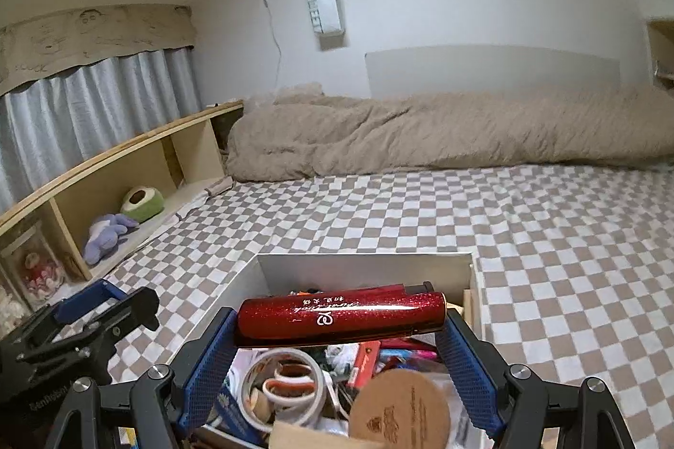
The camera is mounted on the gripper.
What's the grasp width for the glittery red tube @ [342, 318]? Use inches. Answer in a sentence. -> The true width of the glittery red tube @ [342, 318] is 0.8 inches.
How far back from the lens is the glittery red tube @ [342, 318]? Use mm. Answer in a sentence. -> Seen from the camera, the glittery red tube @ [342, 318] lies at a depth of 101 millimetres.
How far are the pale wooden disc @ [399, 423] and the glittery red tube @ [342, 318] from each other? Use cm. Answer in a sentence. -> The pale wooden disc @ [399, 423] and the glittery red tube @ [342, 318] are 14.9 centimetres apart.
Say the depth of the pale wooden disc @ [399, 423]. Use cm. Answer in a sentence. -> The distance between the lens and the pale wooden disc @ [399, 423] is 18.7 centimetres.
